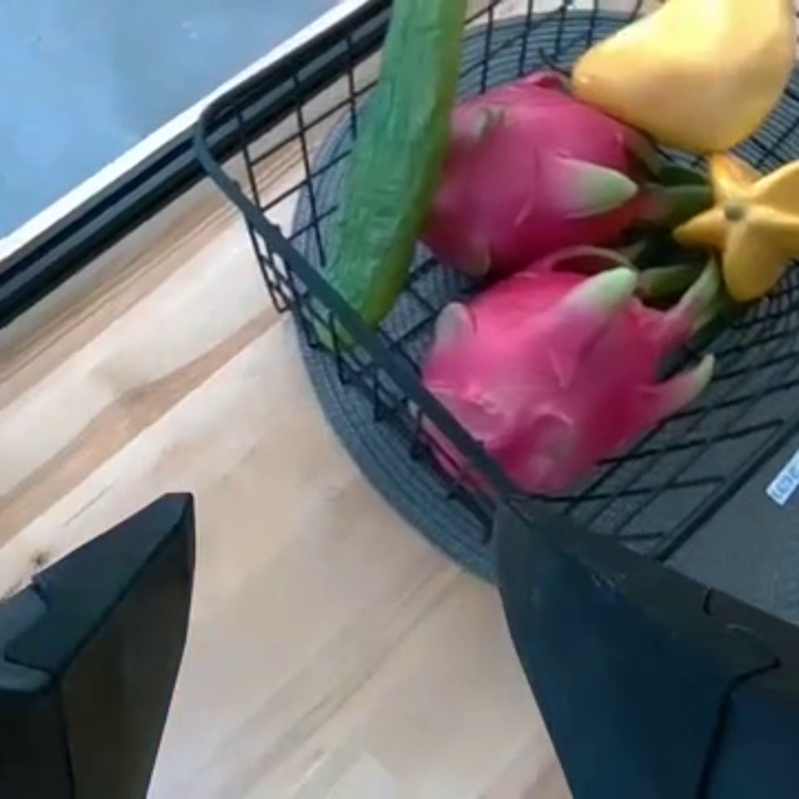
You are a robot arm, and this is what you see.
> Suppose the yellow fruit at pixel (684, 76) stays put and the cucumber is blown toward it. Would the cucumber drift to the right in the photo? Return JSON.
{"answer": "yes"}
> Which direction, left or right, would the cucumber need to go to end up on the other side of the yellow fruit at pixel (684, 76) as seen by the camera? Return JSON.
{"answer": "right"}
